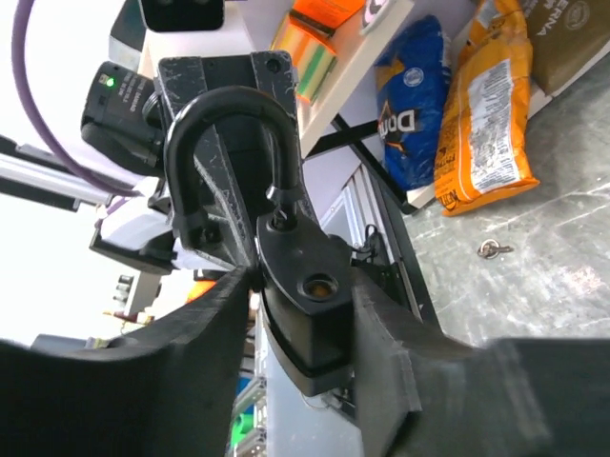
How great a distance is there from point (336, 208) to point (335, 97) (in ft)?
1.428

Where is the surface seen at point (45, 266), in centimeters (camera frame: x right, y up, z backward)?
(-168.8, -25.1, -234.9)

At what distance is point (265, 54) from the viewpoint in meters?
0.194

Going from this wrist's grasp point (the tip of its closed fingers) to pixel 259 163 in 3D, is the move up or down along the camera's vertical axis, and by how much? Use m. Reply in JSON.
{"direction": "up", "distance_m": 0.054}

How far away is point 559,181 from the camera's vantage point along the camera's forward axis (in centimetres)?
40.6

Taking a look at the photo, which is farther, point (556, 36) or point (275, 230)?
point (556, 36)

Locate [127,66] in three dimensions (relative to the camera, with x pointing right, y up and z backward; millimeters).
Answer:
(-215, 187, -432)

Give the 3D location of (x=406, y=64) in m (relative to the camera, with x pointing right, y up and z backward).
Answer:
(0.146, 0.251, -0.576)

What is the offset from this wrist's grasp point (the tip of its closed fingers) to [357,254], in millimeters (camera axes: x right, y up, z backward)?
(90, -33, -541)

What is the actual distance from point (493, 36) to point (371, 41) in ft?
0.534

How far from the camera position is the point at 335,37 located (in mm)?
500

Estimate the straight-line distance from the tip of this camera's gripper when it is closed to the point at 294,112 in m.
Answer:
0.090

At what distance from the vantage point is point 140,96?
253 millimetres

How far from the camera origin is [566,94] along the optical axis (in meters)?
0.428

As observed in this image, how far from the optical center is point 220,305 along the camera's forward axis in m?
0.099

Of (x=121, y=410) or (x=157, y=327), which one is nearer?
(x=121, y=410)

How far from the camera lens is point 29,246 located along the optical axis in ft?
7.588

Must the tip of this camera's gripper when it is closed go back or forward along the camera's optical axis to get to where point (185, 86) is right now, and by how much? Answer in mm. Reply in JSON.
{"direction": "forward", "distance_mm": 32}

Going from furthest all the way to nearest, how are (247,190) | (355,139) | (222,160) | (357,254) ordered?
(357,254) → (355,139) → (247,190) → (222,160)

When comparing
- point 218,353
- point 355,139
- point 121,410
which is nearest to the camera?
point 121,410

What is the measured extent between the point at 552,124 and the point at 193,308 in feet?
1.572

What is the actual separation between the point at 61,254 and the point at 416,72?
8.481 feet

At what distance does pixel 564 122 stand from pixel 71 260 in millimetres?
2752

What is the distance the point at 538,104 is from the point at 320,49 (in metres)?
0.271

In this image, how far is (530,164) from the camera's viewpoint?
1.454 ft

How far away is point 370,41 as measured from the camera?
1.262 ft

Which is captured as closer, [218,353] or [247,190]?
[218,353]
